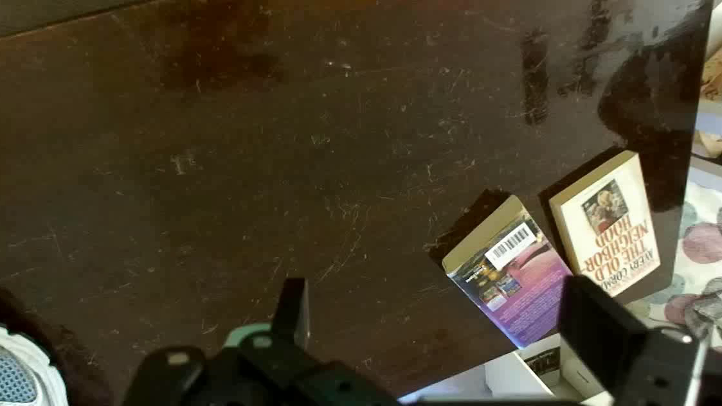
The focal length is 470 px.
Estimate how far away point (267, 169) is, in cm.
42.1
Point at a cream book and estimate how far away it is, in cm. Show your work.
Location: (600, 209)
Opposite edges: (563, 243), (650, 212)
Size in the image = sqrt((650 - 563)^2 + (243 - 212)^2) = 92 px
True size ≈ 11.0 cm
Depth = focal length * true size / size in the image = 470 * 11.0 / 92 = 56.2 cm
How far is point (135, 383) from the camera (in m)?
0.098
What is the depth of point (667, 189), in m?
0.565
